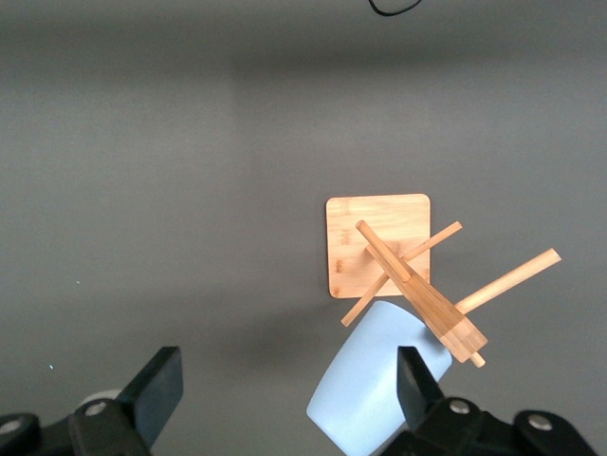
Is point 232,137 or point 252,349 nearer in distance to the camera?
point 232,137

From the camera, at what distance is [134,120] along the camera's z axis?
56.5cm

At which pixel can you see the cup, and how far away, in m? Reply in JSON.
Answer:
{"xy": [375, 390], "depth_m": 0.261}

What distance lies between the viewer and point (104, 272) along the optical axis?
595 millimetres

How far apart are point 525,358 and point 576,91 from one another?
1.453ft

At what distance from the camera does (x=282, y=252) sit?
595mm

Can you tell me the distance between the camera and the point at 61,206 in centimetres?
58.0

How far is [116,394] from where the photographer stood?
2.038ft

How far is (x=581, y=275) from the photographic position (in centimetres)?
60.8

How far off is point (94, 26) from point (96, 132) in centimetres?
15.6

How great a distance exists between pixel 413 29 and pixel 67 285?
68.2 cm

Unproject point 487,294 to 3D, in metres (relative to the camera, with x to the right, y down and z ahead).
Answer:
(0.135, 0.049, 0.271)

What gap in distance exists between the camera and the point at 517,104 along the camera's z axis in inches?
22.42

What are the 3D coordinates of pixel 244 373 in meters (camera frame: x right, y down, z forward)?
(-0.105, 0.245, 0.621)

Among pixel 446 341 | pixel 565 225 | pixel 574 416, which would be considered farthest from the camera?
pixel 574 416

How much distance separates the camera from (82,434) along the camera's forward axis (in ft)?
0.310

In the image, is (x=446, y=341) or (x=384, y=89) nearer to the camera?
(x=446, y=341)

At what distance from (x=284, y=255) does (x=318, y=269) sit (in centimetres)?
6.0
